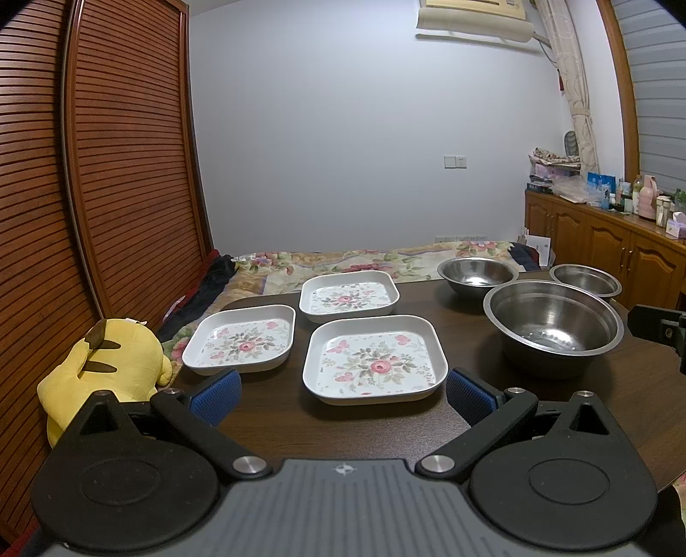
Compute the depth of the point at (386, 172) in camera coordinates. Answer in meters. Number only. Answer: 2.15
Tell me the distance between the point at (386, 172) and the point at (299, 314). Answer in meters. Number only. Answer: 1.93
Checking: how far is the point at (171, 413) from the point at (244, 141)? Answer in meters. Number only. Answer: 2.41
